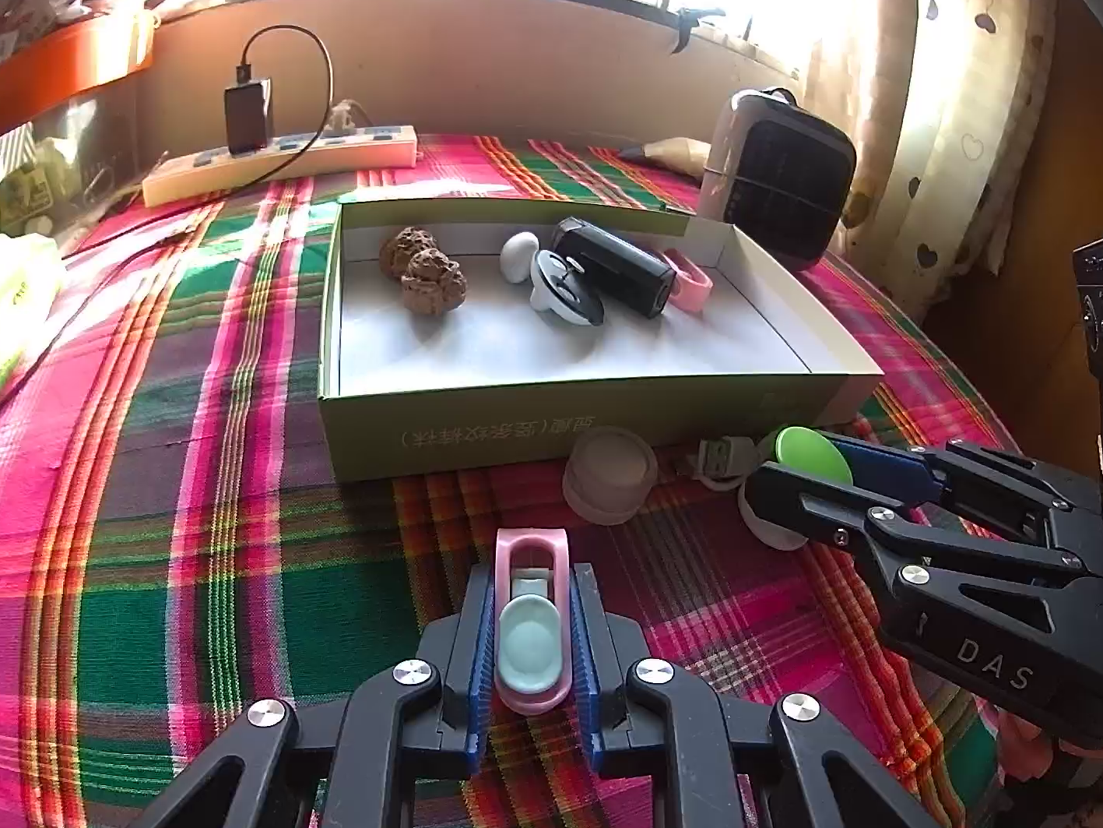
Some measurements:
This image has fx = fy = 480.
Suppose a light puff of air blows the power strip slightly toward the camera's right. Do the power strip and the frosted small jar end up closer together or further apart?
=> Closer together.
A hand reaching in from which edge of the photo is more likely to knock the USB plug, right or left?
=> Right.
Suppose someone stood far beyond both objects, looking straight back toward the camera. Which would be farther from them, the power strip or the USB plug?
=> The USB plug.
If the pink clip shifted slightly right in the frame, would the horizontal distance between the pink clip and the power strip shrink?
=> No.
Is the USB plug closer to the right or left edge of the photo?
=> Right.
